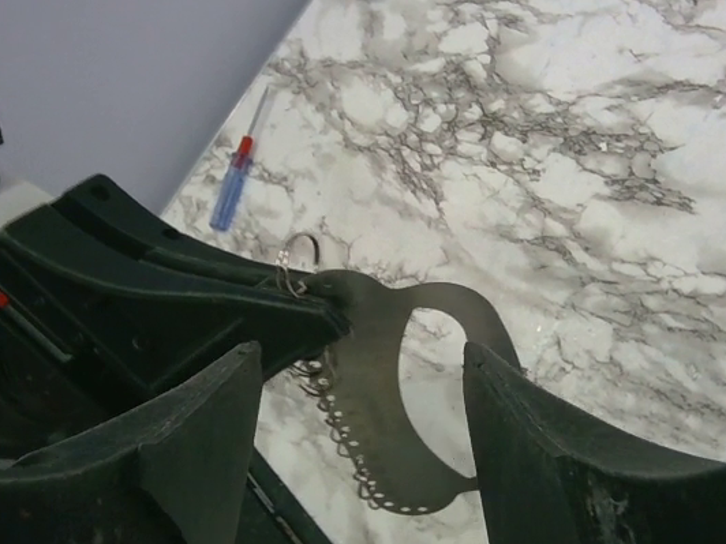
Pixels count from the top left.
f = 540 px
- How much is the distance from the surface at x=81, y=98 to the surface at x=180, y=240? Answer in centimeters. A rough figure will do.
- Approximately 54 centimeters.
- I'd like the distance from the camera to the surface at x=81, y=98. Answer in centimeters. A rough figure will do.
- Approximately 65 centimeters.
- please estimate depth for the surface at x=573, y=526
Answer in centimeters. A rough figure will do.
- Approximately 6 centimeters.
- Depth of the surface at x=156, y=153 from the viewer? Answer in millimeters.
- Approximately 738 millimeters.
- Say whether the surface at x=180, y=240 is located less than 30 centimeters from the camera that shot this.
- Yes.
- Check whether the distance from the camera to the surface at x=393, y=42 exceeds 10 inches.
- Yes.
